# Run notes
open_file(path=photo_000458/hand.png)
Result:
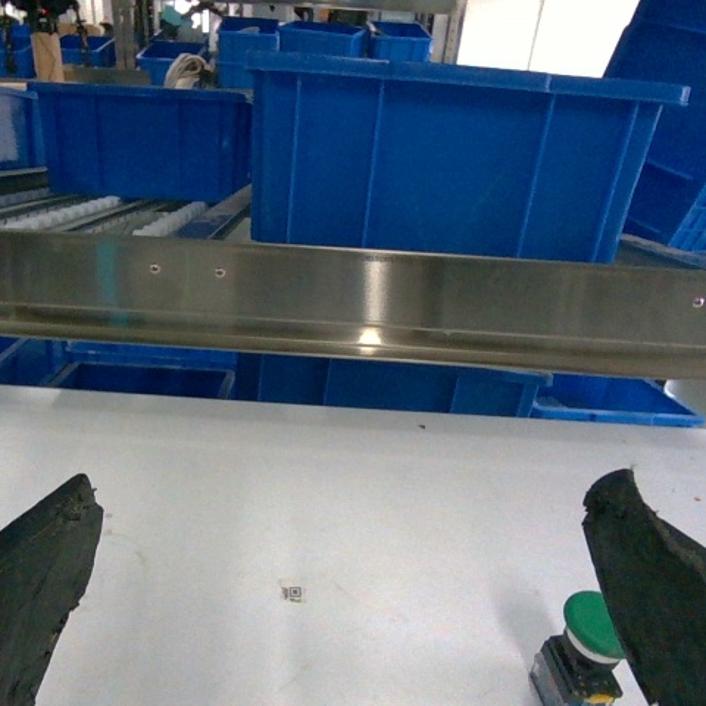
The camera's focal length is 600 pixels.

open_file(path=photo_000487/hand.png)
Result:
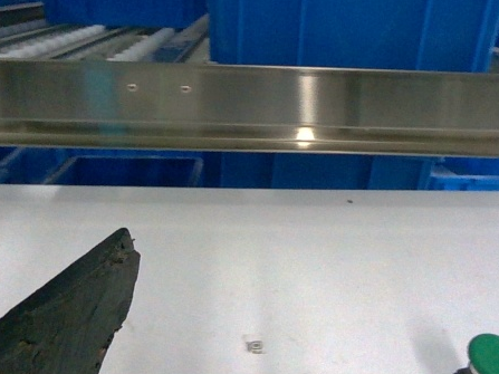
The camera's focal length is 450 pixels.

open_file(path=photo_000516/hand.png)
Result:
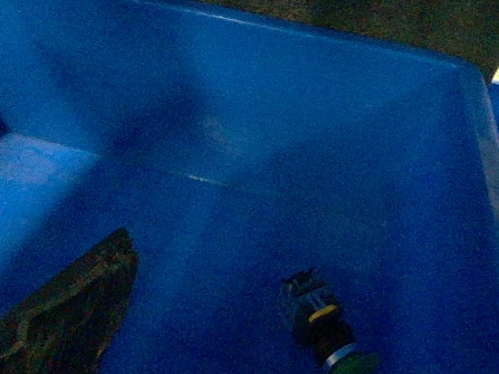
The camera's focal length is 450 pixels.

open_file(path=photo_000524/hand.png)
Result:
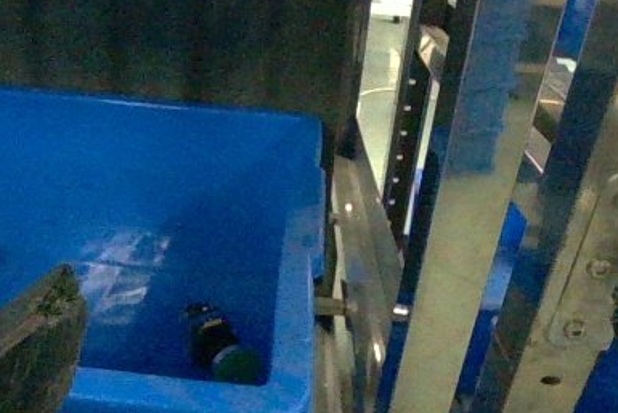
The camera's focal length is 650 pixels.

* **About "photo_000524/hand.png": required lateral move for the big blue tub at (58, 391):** Left.
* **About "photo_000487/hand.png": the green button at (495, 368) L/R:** Right.
